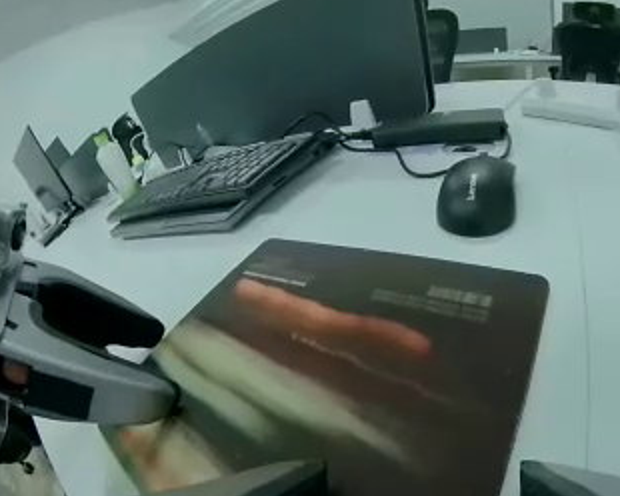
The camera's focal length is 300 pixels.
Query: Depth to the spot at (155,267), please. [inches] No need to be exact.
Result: The camera is 15 in from the spot at (155,267).
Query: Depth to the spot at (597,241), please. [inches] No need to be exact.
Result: The camera is 6 in from the spot at (597,241).
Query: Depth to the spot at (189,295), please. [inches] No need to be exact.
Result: The camera is 11 in from the spot at (189,295).
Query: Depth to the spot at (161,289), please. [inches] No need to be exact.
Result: The camera is 12 in from the spot at (161,289).
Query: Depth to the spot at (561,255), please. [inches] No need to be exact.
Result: The camera is 6 in from the spot at (561,255).
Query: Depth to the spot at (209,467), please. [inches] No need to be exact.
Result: The camera is 5 in from the spot at (209,467).
